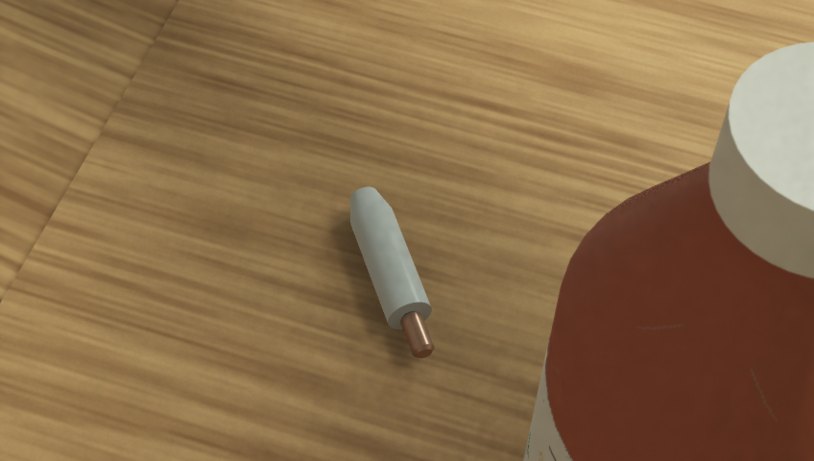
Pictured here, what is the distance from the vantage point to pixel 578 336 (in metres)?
0.22

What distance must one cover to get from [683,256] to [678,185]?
0.053 ft

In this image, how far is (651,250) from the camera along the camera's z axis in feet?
0.70

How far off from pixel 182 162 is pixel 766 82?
22.0 centimetres

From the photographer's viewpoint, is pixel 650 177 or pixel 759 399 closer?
pixel 759 399

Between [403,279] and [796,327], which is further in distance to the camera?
[403,279]

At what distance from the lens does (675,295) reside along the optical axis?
20.9 centimetres

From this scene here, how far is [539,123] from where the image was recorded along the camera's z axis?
1.316ft

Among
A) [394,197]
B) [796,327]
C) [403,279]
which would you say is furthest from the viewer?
[394,197]

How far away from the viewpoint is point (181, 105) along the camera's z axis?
1.314 feet

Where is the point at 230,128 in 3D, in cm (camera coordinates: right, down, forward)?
(-4.7, -2.7, 39.6)

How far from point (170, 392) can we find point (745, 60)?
0.610 ft

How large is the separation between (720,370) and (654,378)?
0.034 feet

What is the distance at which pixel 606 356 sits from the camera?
219 millimetres

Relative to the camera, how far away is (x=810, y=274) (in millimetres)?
192

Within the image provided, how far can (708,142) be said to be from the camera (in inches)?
15.72

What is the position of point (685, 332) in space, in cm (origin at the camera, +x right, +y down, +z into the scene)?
(3.9, 1.4, 20.8)

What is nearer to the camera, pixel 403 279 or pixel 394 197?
pixel 403 279

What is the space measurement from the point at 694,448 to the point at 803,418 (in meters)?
0.02

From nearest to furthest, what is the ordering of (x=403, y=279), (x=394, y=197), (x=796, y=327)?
(x=796, y=327)
(x=403, y=279)
(x=394, y=197)

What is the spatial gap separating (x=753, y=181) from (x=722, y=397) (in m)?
0.04

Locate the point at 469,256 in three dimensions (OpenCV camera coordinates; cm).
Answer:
(1.6, 0.7, 37.4)

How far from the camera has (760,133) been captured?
19.0 cm
